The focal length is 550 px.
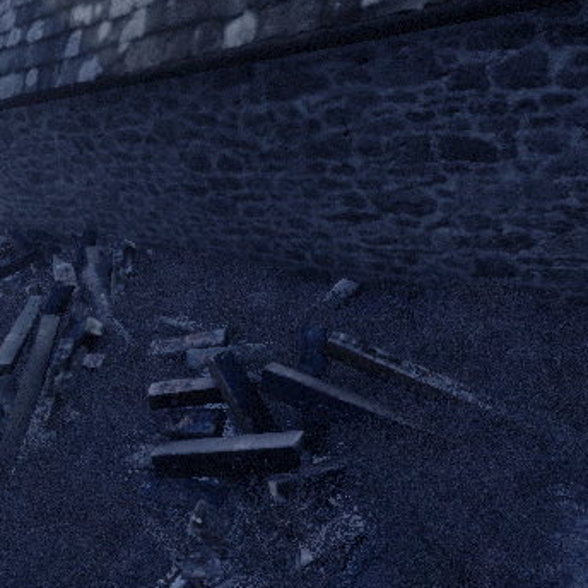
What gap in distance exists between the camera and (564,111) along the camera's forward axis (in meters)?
3.78

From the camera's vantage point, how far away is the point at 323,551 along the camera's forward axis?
3.92 m

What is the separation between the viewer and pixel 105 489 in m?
4.61

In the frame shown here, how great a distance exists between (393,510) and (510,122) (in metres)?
2.83

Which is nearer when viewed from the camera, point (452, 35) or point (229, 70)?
point (452, 35)

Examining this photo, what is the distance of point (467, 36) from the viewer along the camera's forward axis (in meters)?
3.69

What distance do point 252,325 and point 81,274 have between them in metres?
3.16

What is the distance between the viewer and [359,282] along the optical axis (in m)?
5.94

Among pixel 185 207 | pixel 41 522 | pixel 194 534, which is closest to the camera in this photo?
pixel 194 534

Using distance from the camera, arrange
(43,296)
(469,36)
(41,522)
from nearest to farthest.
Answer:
(469,36) < (41,522) < (43,296)

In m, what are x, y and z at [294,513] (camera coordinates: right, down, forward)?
(-0.02, 1.48, 3.89)

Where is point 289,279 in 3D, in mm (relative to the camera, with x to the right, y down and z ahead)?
(-83, -194, 6467)

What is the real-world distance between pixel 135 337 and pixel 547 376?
390cm

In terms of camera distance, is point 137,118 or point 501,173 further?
point 137,118

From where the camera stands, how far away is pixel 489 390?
434cm

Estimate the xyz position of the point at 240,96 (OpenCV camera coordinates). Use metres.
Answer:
(-0.51, -1.83, 4.89)

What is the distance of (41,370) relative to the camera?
5.92 meters

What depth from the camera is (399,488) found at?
12.7ft

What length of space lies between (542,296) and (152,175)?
4.27 metres

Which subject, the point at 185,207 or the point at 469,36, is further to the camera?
the point at 185,207

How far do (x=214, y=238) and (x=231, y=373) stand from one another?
2.34 metres

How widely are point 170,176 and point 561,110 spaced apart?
13.2ft

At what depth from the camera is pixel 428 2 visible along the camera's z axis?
3.45m
